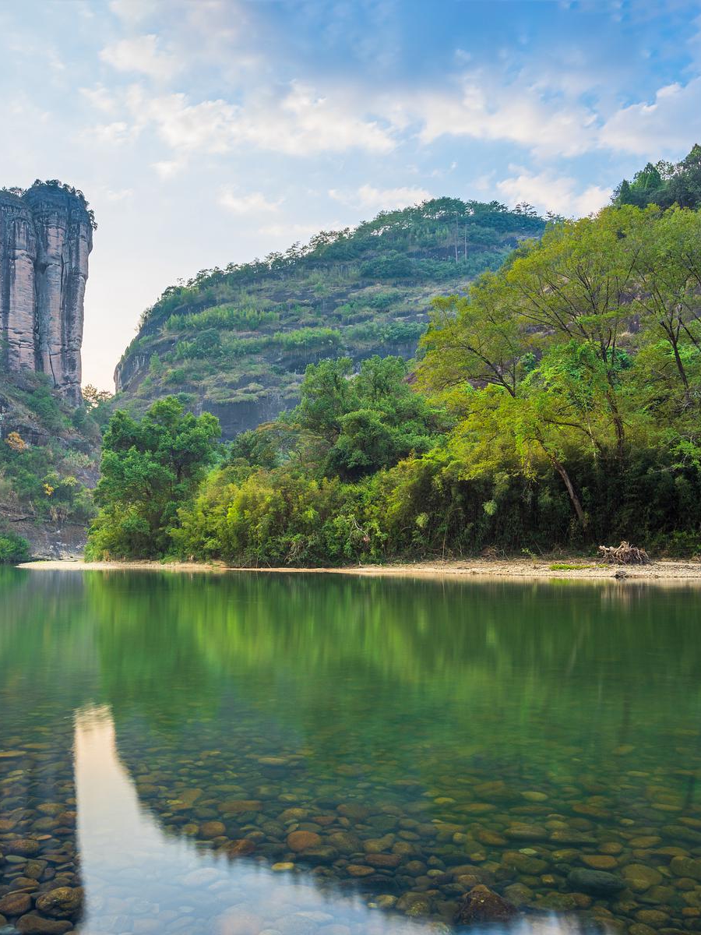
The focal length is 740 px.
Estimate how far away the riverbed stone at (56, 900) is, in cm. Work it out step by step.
Endpoints: (35, 902), (82, 902)
Actual size ≈ 15.6 cm
Size in pixels = 82 - 35 = 47 px
Depth = focal length * actual size / size in pixels = 740 * 15.6 / 47 = 245.6 cm
